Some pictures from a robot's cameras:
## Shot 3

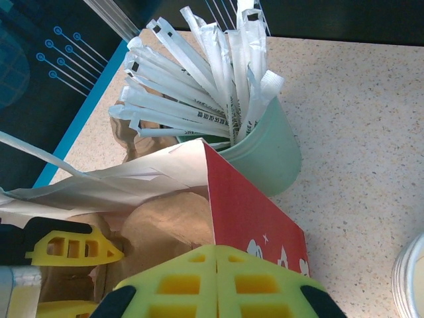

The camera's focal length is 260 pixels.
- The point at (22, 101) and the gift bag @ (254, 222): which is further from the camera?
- The point at (22, 101)
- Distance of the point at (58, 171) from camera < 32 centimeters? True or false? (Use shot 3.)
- False
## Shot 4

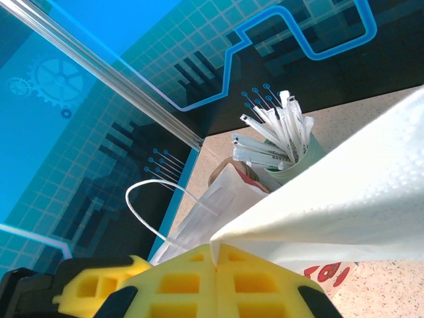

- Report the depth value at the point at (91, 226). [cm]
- 75.2 centimeters
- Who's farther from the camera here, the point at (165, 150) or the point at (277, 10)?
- The point at (165, 150)
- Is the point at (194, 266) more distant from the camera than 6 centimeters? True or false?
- True
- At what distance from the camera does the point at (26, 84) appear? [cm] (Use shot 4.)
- 67.4 centimeters
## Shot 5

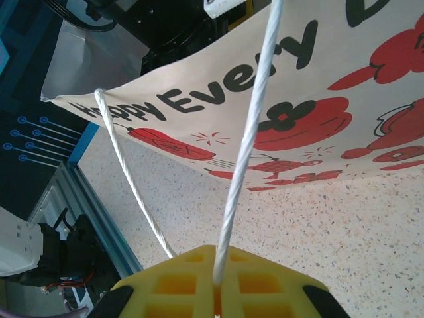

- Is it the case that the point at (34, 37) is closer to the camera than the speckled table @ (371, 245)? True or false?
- False
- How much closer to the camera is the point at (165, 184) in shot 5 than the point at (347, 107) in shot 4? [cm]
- 16.7 centimeters
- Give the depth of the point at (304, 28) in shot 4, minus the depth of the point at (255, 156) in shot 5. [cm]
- 31.5 centimeters
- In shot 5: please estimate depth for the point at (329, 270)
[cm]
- 27.2 centimeters
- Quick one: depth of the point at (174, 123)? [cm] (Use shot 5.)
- 13.4 centimeters
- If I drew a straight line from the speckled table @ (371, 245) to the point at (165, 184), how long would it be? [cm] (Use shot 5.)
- 30.8 centimeters
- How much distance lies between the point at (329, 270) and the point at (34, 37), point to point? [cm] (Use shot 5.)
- 67.3 centimeters
